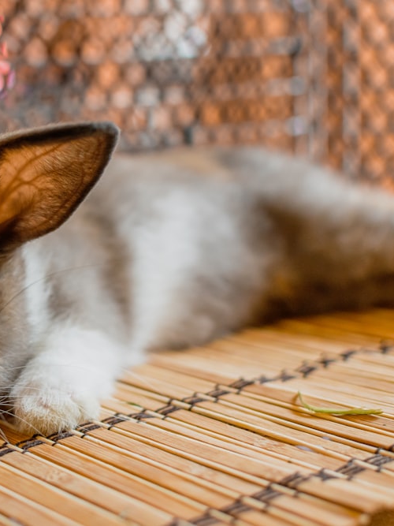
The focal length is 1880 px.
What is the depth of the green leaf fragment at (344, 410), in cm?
60.0
